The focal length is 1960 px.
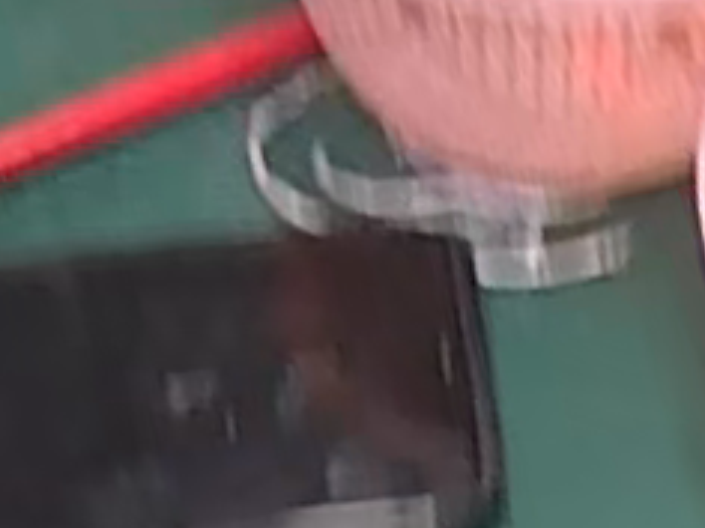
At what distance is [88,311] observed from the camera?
398mm

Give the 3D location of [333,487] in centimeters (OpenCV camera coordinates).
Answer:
(-0.4, 4.1, 36.4)

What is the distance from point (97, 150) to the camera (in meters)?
0.442

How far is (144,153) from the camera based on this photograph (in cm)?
44.2

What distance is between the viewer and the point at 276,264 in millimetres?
401

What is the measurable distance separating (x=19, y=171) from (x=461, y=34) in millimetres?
119

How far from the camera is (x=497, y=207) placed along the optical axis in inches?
16.66

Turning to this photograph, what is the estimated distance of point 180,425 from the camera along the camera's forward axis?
0.373 m

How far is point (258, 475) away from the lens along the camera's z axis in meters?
0.366

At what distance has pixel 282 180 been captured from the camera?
0.429 m

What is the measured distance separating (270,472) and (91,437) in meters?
0.036

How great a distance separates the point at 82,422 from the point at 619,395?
10.4 cm

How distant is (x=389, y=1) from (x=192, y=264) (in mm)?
79

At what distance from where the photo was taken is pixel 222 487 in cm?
36.6

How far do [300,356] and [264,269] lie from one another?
2.7 centimetres

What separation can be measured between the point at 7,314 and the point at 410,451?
91mm

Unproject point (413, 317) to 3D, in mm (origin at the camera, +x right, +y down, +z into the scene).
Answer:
(12, 11, 389)

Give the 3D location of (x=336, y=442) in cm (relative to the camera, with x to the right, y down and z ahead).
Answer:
(-0.3, 3.4, 36.8)
